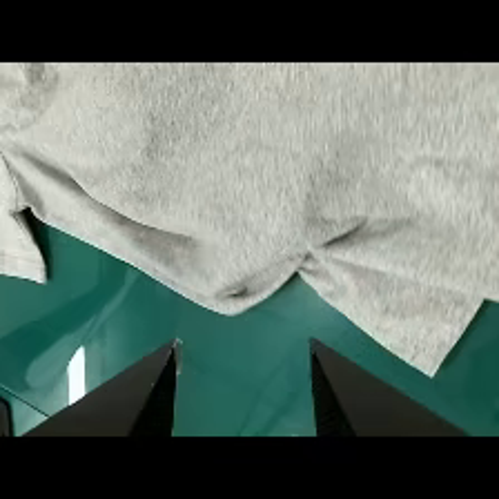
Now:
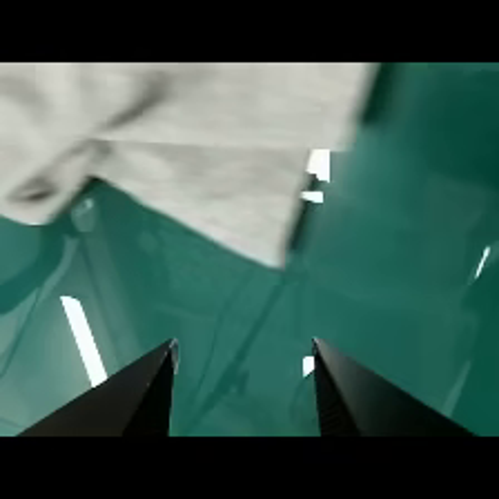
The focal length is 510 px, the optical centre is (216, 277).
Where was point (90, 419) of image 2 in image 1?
on the gripper
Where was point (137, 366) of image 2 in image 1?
on the gripper
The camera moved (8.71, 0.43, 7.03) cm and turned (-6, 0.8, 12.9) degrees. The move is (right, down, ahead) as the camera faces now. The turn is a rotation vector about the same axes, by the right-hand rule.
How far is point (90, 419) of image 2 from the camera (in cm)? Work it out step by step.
Match in image 1: it moves with the camera, so can't triangulate
Depth by eye ≈ 11.1 cm
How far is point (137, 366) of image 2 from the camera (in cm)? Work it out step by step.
Match in image 1: it moves with the camera, so can't triangulate
Depth by eye ≈ 14.3 cm
